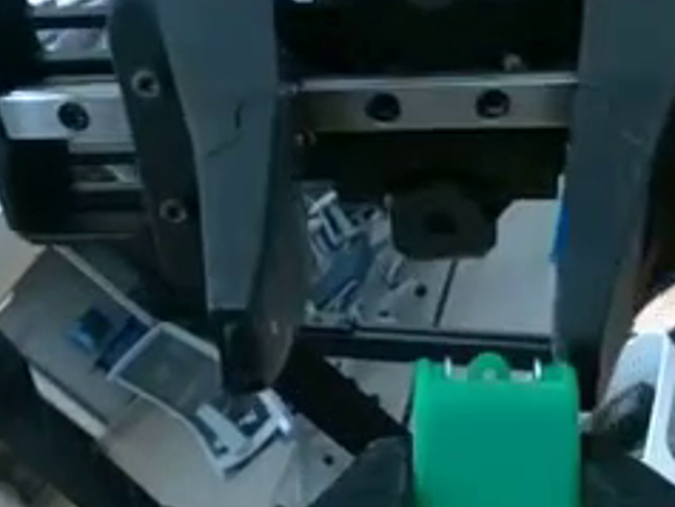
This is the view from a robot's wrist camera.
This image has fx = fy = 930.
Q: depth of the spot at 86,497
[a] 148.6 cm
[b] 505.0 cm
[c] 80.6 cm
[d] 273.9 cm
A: [c] 80.6 cm
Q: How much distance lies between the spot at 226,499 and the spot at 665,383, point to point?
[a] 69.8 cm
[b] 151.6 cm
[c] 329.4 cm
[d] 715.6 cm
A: [c] 329.4 cm
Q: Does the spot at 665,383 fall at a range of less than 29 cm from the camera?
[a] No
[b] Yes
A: [a] No
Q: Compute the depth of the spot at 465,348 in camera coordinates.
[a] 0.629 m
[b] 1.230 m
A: [a] 0.629 m
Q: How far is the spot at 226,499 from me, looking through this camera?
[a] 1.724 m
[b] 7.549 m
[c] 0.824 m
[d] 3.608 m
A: [d] 3.608 m
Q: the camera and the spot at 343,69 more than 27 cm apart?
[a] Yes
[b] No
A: [b] No
